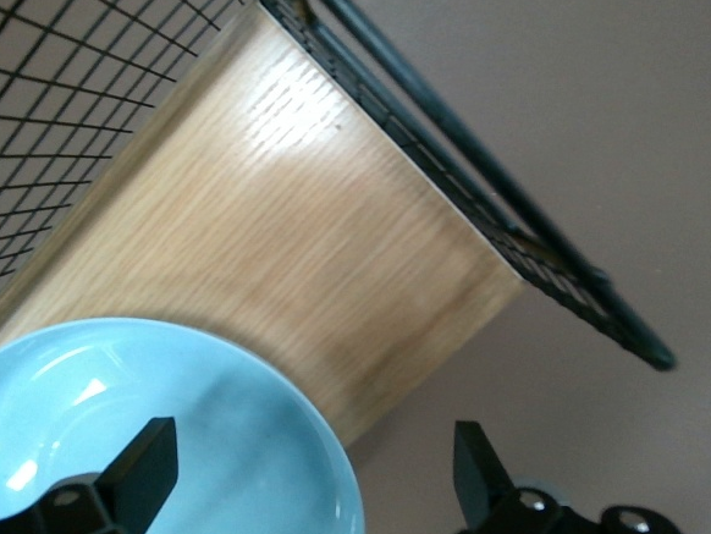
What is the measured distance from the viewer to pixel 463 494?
0.136m

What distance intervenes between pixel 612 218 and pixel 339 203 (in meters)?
0.247

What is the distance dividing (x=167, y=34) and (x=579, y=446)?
0.437 meters

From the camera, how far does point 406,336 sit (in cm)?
19.7

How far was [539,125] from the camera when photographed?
32.9 centimetres

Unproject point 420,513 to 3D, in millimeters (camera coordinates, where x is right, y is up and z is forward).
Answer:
(55, -206, 396)

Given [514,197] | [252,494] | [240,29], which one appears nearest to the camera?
[514,197]

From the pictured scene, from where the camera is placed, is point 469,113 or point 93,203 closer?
point 93,203

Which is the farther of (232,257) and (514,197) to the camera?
(232,257)

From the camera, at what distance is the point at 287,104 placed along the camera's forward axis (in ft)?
0.585

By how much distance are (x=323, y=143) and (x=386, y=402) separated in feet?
0.364

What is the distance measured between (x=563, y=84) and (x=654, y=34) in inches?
2.60

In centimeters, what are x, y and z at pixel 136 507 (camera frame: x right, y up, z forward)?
(-5.7, -6.2, 12.1)

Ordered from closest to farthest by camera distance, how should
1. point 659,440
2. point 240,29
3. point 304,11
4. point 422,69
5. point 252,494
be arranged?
point 304,11 → point 240,29 → point 252,494 → point 422,69 → point 659,440

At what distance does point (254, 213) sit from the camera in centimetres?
18.8

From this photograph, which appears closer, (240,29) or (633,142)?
(240,29)

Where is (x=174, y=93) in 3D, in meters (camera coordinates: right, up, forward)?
(-0.069, 0.066, 0.176)

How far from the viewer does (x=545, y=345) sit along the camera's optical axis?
362mm

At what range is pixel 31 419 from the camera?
19.5cm

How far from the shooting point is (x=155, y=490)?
13.5 cm

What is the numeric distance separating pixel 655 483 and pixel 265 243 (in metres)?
0.387

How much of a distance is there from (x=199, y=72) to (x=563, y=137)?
0.846 ft

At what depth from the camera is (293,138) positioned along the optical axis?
0.181 m
